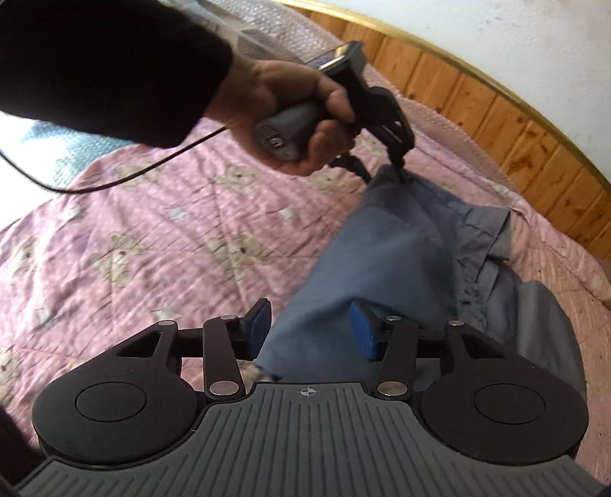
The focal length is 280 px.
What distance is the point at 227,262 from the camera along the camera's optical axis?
0.41 meters

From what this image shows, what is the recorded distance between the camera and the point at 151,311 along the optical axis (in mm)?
324

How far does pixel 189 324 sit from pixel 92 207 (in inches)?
11.36

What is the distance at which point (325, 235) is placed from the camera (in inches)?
19.68

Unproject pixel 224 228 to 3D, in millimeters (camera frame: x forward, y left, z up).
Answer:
(447, 140, 44)

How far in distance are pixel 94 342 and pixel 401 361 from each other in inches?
14.29

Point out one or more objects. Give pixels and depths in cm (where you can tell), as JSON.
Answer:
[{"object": "quilt", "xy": [153, 237], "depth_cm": 39.2}, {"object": "black cable", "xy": [153, 165]}, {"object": "garment", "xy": [401, 249]}]

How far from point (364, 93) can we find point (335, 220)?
26.2 cm

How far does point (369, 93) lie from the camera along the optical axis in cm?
31.1

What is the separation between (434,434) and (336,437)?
0.77 inches

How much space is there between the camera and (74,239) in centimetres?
33.3

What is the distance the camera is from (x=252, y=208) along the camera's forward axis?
0.49 metres

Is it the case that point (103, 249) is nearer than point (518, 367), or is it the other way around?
point (518, 367)

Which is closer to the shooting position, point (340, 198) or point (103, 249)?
point (103, 249)

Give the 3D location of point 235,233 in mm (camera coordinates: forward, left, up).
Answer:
(447, 122, 35)

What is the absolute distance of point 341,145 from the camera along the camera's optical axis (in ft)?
0.93

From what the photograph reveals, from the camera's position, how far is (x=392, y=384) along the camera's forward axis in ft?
0.20

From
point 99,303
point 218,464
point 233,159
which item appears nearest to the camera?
point 218,464
